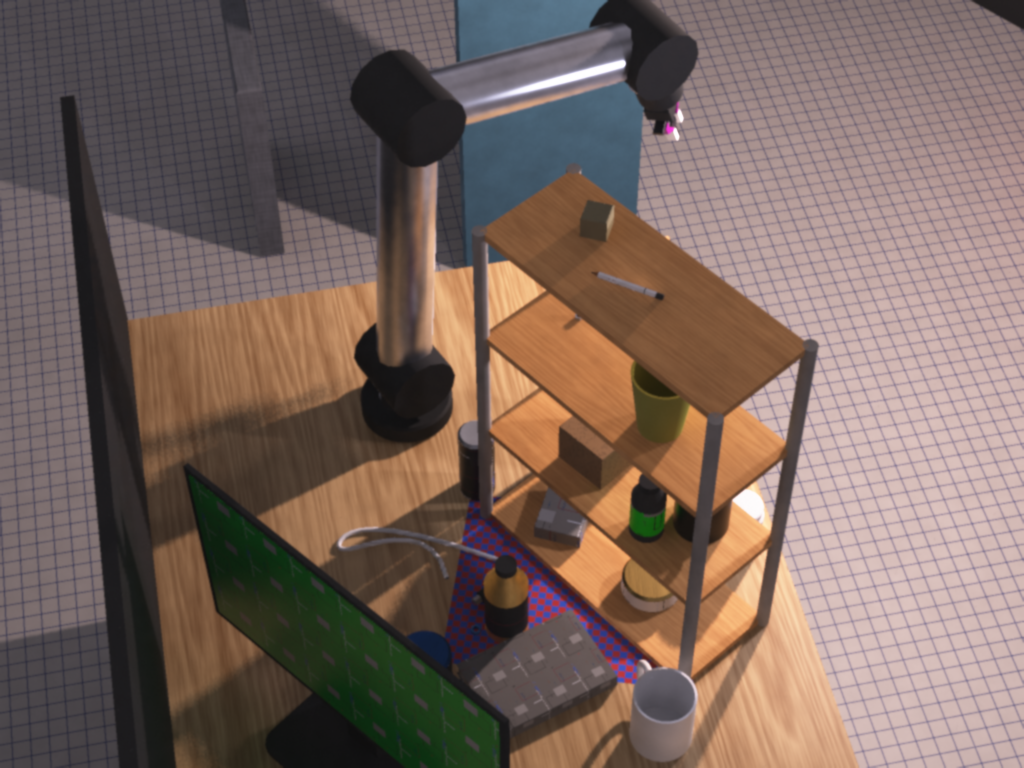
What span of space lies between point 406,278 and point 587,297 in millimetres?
454

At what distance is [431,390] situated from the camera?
2872 millimetres

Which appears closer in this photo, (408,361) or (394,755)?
(394,755)

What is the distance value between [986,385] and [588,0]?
1.175 m

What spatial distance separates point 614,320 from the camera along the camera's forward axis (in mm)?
2289

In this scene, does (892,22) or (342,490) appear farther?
(892,22)

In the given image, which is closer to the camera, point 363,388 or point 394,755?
point 394,755

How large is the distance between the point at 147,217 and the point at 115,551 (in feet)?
7.436

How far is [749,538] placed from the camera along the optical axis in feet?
8.412

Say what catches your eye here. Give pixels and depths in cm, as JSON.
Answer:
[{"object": "bottle", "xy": [506, 600], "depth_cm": 262.0}, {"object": "monitor", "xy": [338, 657], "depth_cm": 241.9}]

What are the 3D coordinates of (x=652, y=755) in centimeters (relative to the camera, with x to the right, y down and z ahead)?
(18.7, 49.4, 257.8)

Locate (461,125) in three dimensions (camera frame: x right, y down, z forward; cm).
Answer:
(-6.5, -33.5, 251.1)

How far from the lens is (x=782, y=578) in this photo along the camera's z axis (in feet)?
9.090

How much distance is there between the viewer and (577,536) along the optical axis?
2772 mm

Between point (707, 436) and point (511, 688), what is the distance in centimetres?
59.3

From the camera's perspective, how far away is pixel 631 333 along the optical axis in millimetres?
2276

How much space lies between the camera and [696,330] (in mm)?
2279

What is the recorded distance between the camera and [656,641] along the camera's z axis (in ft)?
8.830
